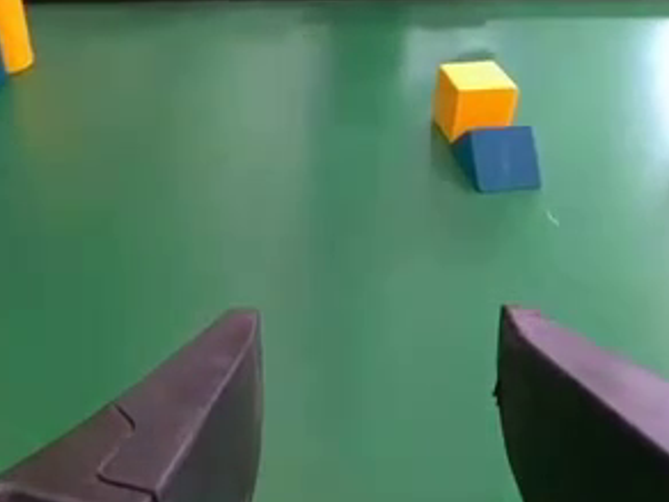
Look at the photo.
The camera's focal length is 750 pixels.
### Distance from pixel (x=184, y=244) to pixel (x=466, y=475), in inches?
Around 5.5 inches, point to point.

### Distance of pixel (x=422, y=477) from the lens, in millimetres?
210 millimetres.

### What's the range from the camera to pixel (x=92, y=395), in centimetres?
Depth: 22.8 centimetres.

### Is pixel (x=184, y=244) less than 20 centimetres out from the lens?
no

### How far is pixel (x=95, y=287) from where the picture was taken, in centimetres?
It's 26.6 centimetres away.

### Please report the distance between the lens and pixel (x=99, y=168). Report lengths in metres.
It's about 0.328 metres away.

